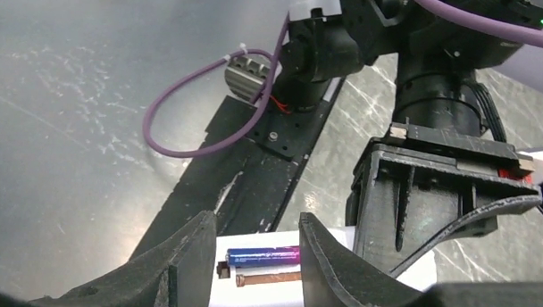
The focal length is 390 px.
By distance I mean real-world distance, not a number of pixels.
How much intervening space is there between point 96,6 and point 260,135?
0.300 metres

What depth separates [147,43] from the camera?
1.754 ft

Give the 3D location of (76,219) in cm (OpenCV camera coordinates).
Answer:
(-20.5, 6.9, 40.2)

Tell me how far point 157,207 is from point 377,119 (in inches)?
12.80

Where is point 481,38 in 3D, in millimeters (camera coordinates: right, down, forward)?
(128, -70, 238)

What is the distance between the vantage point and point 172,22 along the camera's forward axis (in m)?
0.562

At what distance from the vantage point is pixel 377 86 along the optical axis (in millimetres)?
589

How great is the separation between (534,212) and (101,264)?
0.560m

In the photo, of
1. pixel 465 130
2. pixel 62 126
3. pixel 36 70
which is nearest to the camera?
pixel 465 130

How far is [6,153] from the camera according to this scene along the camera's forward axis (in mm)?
422

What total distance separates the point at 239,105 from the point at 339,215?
190 millimetres

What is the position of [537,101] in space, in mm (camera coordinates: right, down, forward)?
(445, -87, 649)

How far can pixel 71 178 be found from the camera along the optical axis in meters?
0.422

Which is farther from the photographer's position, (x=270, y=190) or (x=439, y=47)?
(x=270, y=190)

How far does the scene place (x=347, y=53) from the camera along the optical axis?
417 millimetres

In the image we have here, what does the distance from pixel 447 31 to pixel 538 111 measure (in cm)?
50.7

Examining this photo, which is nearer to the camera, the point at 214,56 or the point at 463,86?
the point at 463,86

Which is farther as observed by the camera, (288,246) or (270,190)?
(270,190)

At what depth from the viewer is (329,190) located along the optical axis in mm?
485

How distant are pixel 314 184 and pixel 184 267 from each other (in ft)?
1.312

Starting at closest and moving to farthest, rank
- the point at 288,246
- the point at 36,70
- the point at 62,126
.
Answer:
the point at 288,246 → the point at 62,126 → the point at 36,70

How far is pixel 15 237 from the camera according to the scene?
382mm

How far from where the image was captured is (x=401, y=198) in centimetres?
22.5
